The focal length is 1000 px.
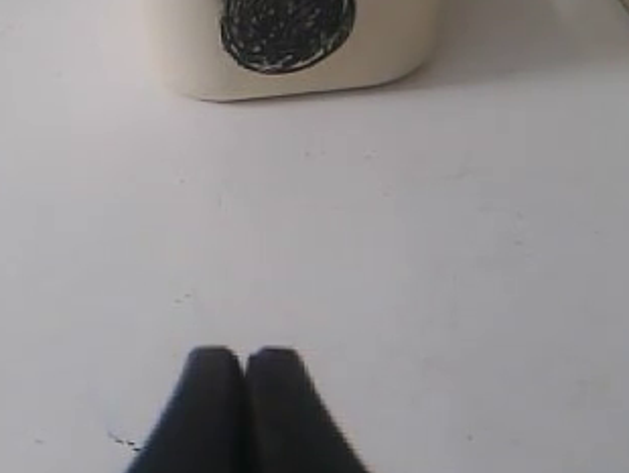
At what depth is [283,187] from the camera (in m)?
0.459

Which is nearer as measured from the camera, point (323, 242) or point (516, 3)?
point (323, 242)

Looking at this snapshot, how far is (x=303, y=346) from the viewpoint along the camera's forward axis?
14.79 inches

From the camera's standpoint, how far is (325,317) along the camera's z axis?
387 millimetres

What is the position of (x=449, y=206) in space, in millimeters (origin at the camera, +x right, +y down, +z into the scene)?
(59, -14, 443)

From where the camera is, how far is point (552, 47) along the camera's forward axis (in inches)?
21.72

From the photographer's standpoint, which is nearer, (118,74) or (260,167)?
(260,167)

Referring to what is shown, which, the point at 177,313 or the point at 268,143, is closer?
the point at 177,313

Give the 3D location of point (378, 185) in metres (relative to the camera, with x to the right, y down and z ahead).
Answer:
(0.029, -0.023, 0.457)

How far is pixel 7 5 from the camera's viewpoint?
0.633 metres

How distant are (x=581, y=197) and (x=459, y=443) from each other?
0.151 m

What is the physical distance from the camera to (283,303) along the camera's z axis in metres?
0.396

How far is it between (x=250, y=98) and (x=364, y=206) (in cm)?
10.7

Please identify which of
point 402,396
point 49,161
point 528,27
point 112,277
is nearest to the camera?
point 402,396

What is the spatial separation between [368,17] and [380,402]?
0.703ft

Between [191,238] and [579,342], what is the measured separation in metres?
0.162

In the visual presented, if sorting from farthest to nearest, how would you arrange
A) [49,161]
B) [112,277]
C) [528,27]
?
1. [528,27]
2. [49,161]
3. [112,277]

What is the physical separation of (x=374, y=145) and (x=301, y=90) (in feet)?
0.187

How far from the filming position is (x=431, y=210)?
0.441 meters

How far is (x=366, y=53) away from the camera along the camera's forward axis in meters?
0.505

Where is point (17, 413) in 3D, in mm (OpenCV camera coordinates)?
(-105, 62, 353)

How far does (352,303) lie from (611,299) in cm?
9.7

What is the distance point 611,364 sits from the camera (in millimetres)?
366
